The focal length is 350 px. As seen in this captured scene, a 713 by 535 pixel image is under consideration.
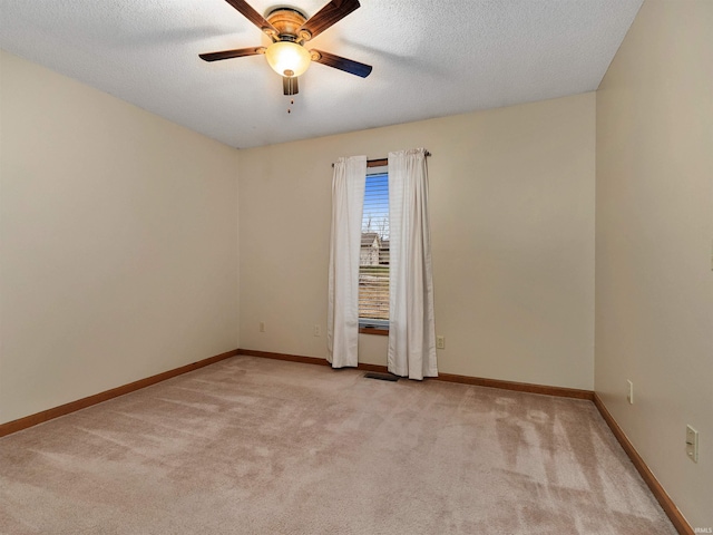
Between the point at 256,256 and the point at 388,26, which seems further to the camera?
the point at 256,256

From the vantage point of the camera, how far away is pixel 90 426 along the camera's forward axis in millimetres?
2469

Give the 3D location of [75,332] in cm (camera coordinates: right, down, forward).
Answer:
(-217, 50, 273)

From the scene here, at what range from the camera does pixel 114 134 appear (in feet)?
9.87

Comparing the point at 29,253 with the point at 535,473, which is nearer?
the point at 535,473

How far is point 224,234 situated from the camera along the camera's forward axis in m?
4.24

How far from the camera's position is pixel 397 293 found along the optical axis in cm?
356

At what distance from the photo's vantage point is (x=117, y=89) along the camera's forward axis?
9.47ft

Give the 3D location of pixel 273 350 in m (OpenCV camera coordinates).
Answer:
(-1.00, 1.00, 4.27)

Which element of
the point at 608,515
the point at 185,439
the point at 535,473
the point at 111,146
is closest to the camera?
the point at 608,515

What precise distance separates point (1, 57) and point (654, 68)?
388cm

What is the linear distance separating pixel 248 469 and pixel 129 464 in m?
0.69

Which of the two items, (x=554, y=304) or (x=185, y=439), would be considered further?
(x=554, y=304)

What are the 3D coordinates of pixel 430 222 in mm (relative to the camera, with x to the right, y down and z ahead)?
(728, -443, 3479)

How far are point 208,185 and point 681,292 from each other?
4.08m

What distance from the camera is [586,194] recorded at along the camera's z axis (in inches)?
117

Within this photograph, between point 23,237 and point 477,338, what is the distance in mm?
3635

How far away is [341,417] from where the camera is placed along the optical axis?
2.63 m

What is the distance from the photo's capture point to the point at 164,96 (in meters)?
3.01

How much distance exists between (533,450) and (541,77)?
2.64 meters

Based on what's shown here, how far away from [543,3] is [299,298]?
3.32m

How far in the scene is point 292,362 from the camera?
162 inches

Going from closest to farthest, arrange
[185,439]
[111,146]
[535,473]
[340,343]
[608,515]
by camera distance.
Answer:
[608,515], [535,473], [185,439], [111,146], [340,343]
